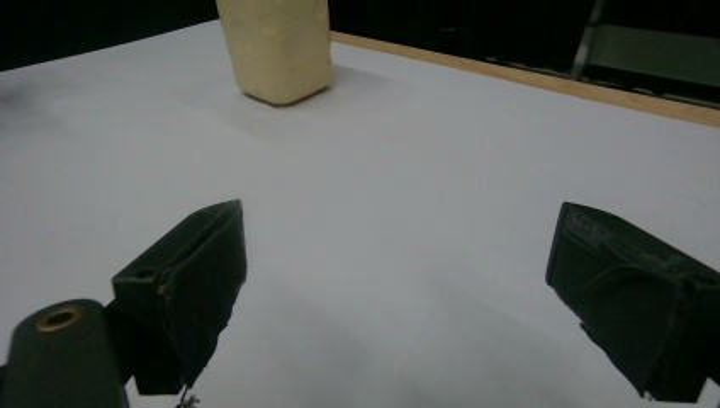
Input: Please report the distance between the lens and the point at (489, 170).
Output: About 27.1 cm.
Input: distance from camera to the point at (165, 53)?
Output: About 51.5 cm.
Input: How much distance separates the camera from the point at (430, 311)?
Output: About 18.2 cm.
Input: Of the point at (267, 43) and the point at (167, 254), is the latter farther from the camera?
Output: No.
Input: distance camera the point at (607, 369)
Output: About 15.6 cm.
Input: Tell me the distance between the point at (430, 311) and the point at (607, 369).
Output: About 7.7 cm.
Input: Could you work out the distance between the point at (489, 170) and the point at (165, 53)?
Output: About 47.9 cm.
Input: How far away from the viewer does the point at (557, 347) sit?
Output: About 16.5 cm.
